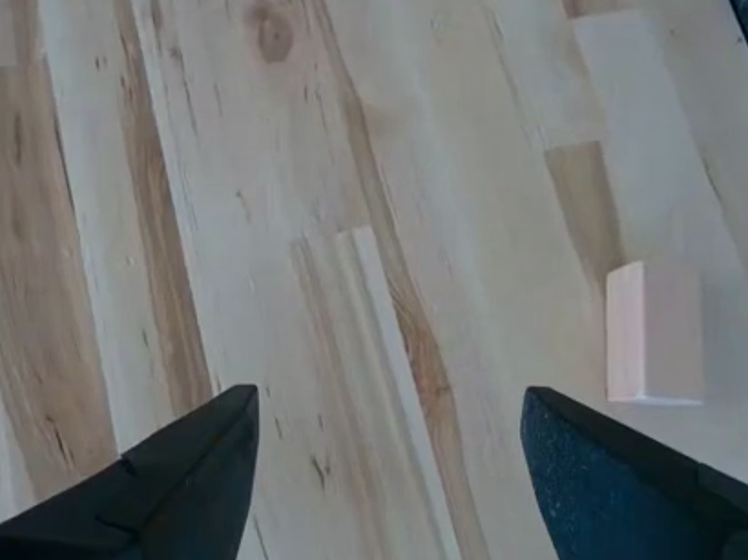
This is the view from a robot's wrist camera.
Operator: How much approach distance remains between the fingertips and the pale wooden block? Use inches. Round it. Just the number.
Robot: 6
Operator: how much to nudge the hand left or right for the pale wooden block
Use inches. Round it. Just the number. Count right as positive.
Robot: 5
